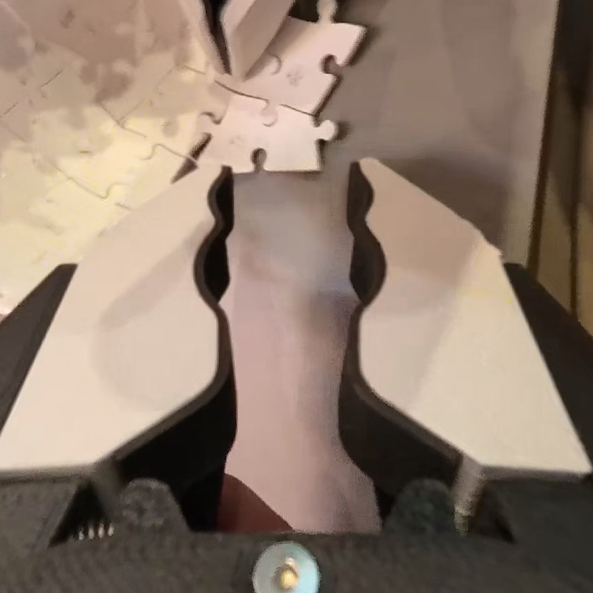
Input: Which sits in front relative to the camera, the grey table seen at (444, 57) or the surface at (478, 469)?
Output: surface at (478, 469)
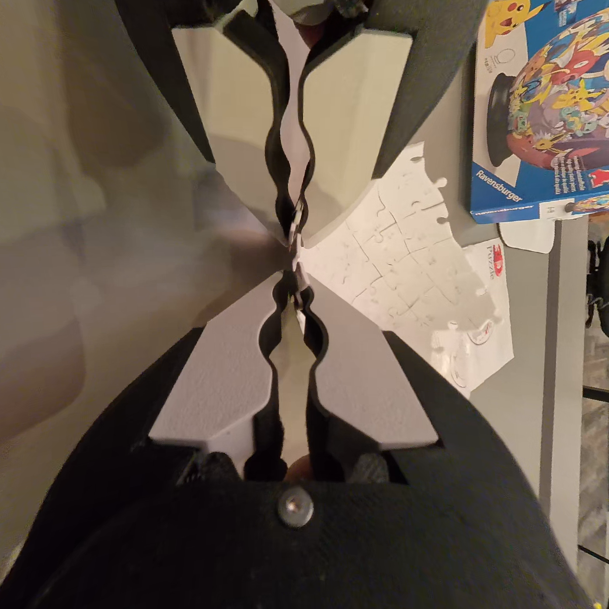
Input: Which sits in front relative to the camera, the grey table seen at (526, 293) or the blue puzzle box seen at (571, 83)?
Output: blue puzzle box
